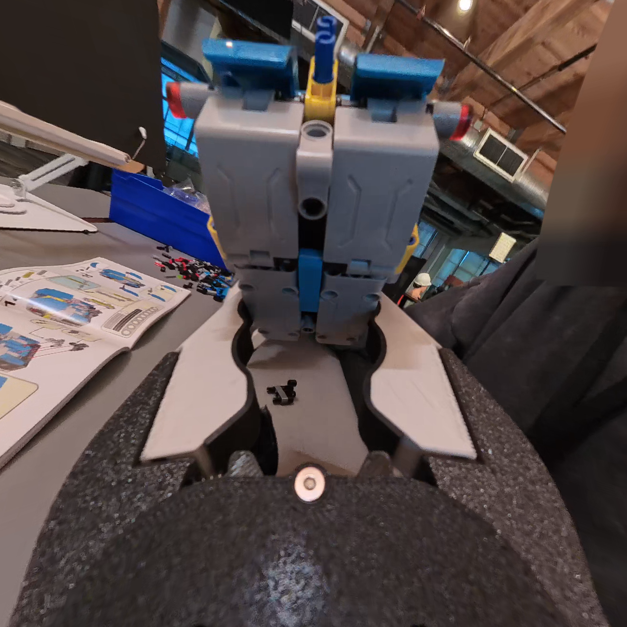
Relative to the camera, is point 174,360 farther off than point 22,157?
No.
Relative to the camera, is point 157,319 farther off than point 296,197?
Yes.
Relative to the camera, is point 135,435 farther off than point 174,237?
No.
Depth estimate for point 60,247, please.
355 mm.
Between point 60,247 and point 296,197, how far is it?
444 mm.
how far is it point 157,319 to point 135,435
264 mm.
